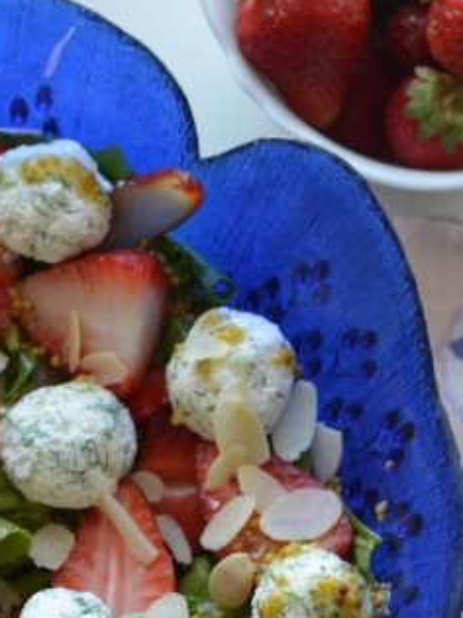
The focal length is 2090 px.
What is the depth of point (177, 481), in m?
0.490
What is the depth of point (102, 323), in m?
0.484
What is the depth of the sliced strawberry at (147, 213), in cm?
48.1
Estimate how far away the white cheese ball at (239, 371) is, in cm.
47.2
